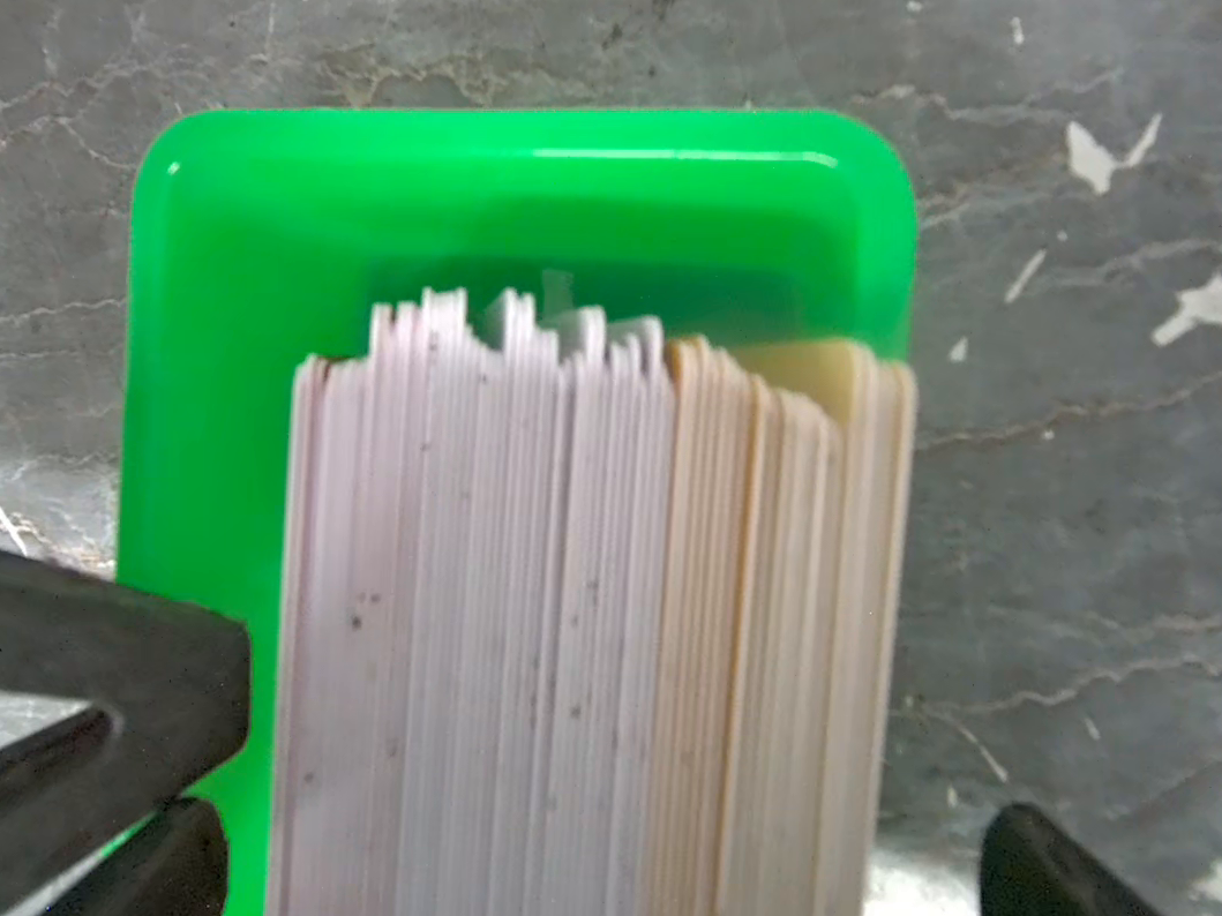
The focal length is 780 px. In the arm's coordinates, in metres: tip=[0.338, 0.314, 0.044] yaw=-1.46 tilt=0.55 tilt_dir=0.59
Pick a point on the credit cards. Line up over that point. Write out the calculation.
Credit cards: at (565, 659)
Going straight down, the gripper lands at: (597, 840)
Gap right in the image ≈ 0.002 m
Gap up in the image ≈ 0.026 m
Image right, in the arm's axes = (cos(yaw), sin(yaw)) = (cos(-1.46), sin(-1.46)) = (0.111, -0.994)
Image up, in the arm's axes = (-sin(yaw), cos(yaw)) = (0.994, 0.111)
Move = gap right · image right + gap up · image up = 0.002 · (0.111, -0.994) + 0.026 · (0.994, 0.111) = (0.026, 0.001) m
Target = tip + move = (0.338, 0.314) + (0.026, 0.001) = (0.364, 0.315) m
Length of the move = √(0.026² + 0.001²) = 0.026 m
Already lined up (within 0.02 m)? 0.026 ≥ 0.02, so no
